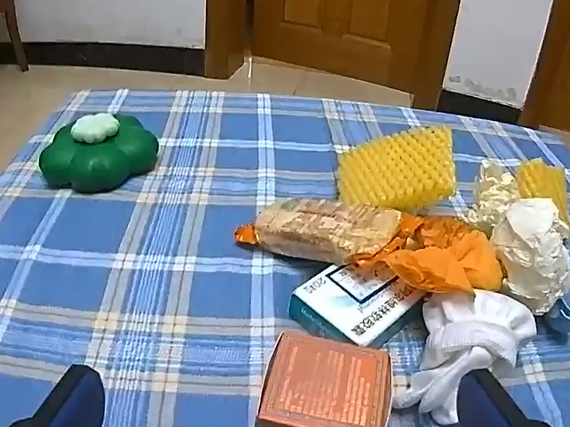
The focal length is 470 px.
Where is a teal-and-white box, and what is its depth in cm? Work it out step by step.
Position in the image: (351, 306)
Edges: (294, 291), (407, 320)
Span in the image = sqrt((407 - 294)**2 + (320 - 291)**2) = 117 px
Real span ~ 6.2 cm
Depth = focal length * real span / span in the image = 470 * 6.2 / 117 = 24.9 cm
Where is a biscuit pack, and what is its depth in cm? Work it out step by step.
Position in the image: (328, 228)
Edges: (236, 228), (498, 261)
Span in the image = sqrt((498 - 236)**2 + (261 - 228)**2) = 264 px
Real span ~ 16.1 cm
Depth = focal length * real span / span in the image = 470 * 16.1 / 264 = 28.7 cm
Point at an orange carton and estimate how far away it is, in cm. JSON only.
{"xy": [324, 415], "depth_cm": 16.5}
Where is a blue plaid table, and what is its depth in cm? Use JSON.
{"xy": [174, 270], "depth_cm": 28.0}
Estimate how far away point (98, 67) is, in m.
2.018
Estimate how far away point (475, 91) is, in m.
1.728
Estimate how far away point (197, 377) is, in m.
0.225
